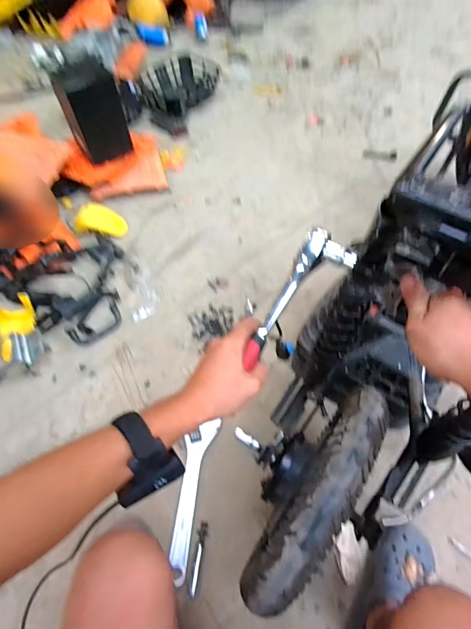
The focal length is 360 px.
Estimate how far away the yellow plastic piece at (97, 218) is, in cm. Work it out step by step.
Opposite edges: (73, 219), (128, 227)
Real size ≈ 17.9 cm
Apparent size = √((128 − 73)² + (227 − 219)²) = 56 px
Depth = focal length × real size ÷ apparent size = 360 × 17.9 ÷ 56 = 115.1 cm
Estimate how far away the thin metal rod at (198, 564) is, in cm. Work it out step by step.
Opposite edges: (204, 521), (192, 599)
Real size ≈ 15.5 cm
Apparent size = √((204 − 192)² + (599 − 521)²) = 79 px
Depth = focal length × real size ÷ apparent size = 360 × 15.5 ÷ 79 = 70.6 cm
